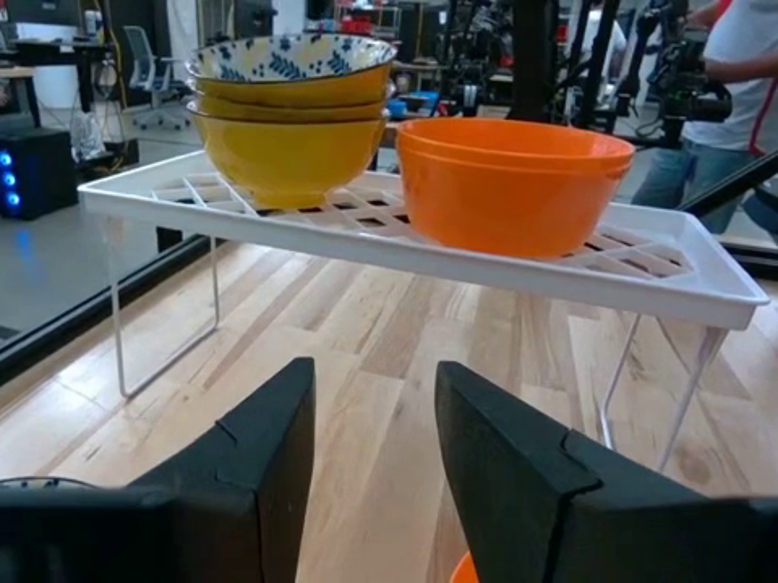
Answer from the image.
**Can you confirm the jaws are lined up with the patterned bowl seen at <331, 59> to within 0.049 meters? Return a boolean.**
false

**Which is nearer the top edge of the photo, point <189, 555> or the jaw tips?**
the jaw tips

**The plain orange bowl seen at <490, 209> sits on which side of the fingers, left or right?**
right

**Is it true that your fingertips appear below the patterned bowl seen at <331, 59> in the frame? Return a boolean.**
true

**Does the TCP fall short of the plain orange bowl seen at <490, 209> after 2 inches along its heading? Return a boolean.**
true

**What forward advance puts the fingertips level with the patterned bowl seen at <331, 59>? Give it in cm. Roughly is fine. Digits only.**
25

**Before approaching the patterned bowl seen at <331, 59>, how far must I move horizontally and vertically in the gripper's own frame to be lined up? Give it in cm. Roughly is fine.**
left: 2 / up: 8

